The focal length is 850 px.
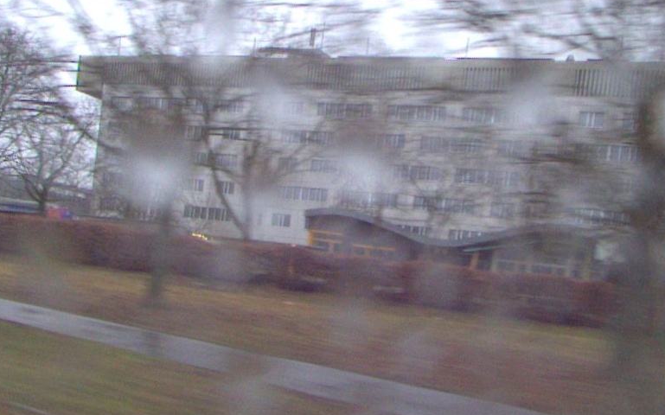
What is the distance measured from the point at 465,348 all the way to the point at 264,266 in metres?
23.0

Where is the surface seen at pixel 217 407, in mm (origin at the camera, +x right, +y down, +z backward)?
(-1064, 1786, -7808)

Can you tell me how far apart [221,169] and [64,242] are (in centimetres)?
2499

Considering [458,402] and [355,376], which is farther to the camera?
[355,376]

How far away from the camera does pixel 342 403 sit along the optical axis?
915 cm

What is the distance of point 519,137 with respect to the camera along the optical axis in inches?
571

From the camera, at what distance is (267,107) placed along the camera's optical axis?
2580 centimetres

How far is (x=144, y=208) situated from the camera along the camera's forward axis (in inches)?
1859

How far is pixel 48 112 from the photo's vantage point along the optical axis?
2042 cm

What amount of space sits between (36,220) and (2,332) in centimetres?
3477

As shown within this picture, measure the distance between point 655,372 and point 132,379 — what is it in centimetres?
552

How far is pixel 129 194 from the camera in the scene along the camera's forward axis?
47.5 metres

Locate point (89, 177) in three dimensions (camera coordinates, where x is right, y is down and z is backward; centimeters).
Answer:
(-692, -76, -2496)

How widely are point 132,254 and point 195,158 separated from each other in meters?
21.9

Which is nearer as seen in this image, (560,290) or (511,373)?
(511,373)

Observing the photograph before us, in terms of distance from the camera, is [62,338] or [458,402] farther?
[62,338]

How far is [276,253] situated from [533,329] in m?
12.6

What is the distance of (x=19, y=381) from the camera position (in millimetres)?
7823

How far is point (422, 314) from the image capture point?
34096 mm

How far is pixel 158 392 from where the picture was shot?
8350 mm

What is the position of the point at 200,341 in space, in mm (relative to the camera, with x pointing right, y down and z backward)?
(-2255, 2204, -14532)

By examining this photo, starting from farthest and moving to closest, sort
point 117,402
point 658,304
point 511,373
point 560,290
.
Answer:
point 560,290 → point 511,373 → point 117,402 → point 658,304

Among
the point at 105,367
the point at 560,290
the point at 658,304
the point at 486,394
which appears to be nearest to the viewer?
the point at 658,304
